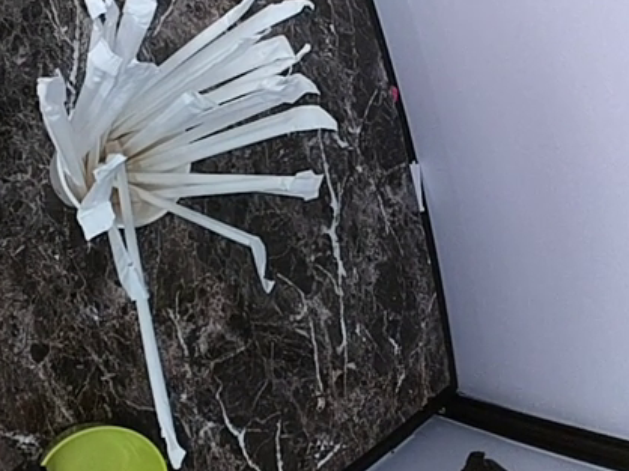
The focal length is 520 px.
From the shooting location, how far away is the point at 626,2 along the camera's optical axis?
0.387m

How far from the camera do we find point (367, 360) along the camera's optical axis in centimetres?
59.0

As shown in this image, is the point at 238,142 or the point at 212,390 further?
the point at 212,390

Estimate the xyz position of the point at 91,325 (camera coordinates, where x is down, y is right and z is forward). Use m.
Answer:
(0.075, -0.182, 0.391)

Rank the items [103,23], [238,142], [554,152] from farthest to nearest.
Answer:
[554,152], [238,142], [103,23]

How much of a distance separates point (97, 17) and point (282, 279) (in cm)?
35.6

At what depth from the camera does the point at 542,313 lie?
0.586 m

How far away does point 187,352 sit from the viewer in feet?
1.469

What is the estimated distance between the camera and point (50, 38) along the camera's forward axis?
1.176 ft

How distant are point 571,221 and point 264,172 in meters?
0.335

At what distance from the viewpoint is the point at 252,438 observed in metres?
0.494

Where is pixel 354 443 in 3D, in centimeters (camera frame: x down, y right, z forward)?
(24.9, 5.2, 58.6)

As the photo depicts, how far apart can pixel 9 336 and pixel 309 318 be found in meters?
0.296

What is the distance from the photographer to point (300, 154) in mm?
519

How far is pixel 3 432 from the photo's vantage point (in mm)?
342

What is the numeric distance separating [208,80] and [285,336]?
322 mm

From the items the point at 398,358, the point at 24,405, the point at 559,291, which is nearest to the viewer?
the point at 24,405

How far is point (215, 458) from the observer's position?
468 mm

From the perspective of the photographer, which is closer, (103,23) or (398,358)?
(103,23)

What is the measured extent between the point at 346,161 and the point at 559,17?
275 mm

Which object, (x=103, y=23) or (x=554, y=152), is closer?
(x=103, y=23)

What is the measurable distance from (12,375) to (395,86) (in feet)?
1.707

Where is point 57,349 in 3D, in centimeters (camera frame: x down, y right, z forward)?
(9.4, -20.6, 37.3)
